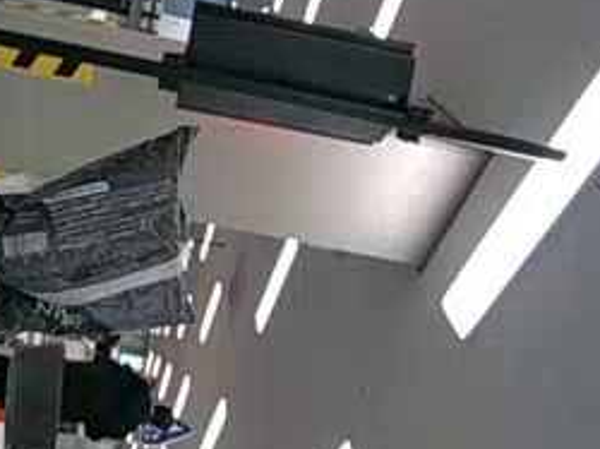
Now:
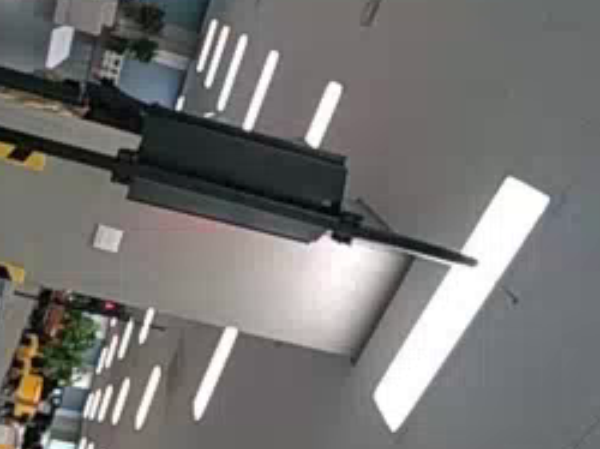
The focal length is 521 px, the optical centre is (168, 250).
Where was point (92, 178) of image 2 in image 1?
[141, 89]
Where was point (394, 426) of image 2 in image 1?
[463, 332]
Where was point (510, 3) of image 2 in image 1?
out of view
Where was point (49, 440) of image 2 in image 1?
[119, 354]
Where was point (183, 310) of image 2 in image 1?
[243, 223]
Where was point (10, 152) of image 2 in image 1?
[57, 67]
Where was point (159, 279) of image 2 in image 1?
[215, 192]
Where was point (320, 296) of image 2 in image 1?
[386, 201]
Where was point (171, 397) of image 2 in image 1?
[233, 311]
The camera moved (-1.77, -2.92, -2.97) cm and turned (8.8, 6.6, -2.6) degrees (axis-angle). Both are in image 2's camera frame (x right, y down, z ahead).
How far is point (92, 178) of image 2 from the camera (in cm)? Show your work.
Same point in image 1: (141, 89)
Lens distortion: small
Without the rotation = (141, 89) rotated by (-8.8, -6.6, 2.6) degrees = (88, 170)
Shift in y = 170 - 178 = -8 px, too small to triangulate
Depth ≈ 243.9 cm
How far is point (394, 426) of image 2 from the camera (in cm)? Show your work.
Same point in image 1: (463, 332)
Lens distortion: small
Without the rotation = (463, 332) rotated by (-8.8, -6.6, 2.6) degrees = (392, 422)
Shift in y = 422 - 426 = -4 px, too small to triangulate
Depth ≈ 246.5 cm
